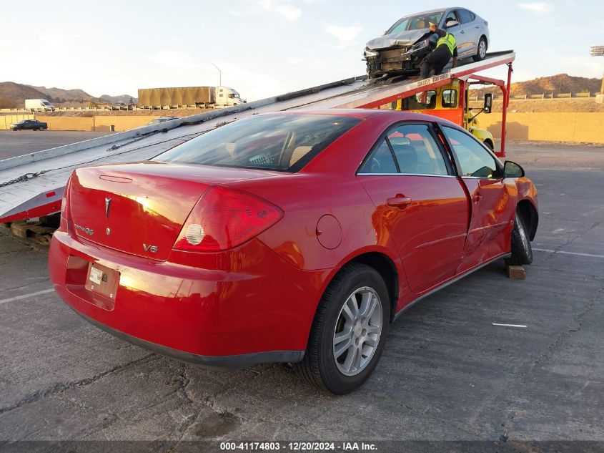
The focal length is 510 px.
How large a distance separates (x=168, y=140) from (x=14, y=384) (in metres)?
4.98

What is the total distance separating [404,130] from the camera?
11.7ft

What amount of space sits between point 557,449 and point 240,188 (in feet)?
6.28

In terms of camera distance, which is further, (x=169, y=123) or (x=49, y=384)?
(x=169, y=123)

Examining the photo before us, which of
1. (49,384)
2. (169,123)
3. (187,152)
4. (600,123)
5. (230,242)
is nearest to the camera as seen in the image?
(230,242)

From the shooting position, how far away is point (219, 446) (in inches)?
93.4

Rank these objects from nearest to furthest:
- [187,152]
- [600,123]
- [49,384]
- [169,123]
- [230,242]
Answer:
[230,242], [49,384], [187,152], [169,123], [600,123]

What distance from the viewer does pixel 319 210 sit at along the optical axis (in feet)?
8.41

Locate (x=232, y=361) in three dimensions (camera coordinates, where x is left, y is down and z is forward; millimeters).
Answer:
(319, 621, 2350)

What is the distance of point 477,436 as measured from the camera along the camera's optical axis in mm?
2475

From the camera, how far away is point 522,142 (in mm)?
38094

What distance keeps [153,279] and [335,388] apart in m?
1.14

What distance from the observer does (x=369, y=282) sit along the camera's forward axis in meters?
2.87

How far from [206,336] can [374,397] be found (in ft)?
3.62

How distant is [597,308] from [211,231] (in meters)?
3.51

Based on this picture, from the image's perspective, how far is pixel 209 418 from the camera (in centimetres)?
260

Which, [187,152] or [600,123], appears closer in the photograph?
[187,152]

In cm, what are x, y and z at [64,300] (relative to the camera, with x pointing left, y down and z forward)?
(139, 43, 299)

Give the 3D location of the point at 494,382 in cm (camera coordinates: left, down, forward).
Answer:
(-113, 92, 301)

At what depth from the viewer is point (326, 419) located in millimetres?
2600

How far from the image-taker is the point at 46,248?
6043 mm

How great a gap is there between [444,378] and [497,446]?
0.66 m

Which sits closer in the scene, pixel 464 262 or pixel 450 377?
pixel 450 377
